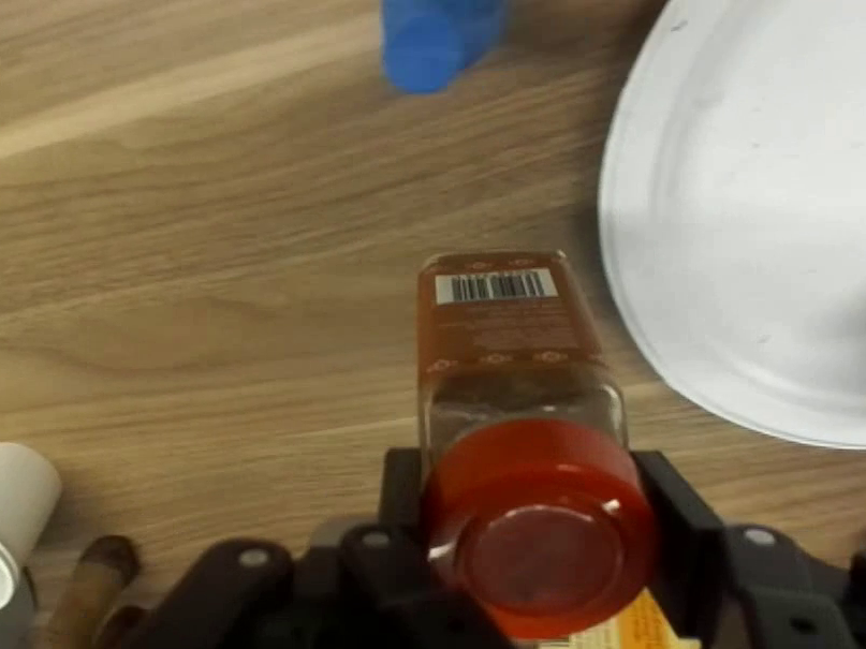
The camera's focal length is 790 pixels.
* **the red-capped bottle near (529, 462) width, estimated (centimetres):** 4.0
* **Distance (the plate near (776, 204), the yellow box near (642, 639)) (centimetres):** 18.3
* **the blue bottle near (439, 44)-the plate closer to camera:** blue bottle
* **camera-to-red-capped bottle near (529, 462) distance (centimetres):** 13.5
